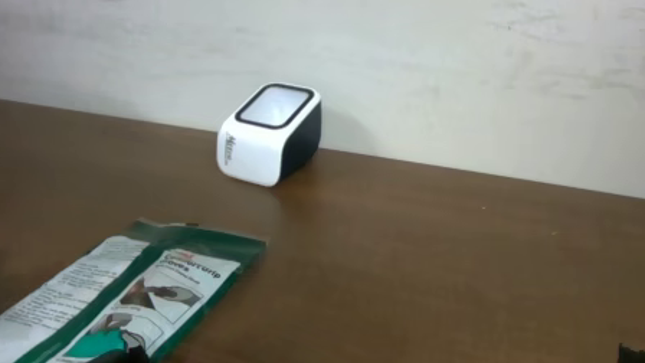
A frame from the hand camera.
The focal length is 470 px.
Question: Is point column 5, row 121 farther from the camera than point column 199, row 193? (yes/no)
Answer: yes

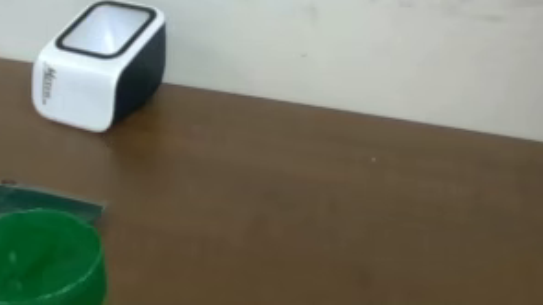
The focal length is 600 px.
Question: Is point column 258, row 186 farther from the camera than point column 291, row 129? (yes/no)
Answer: no

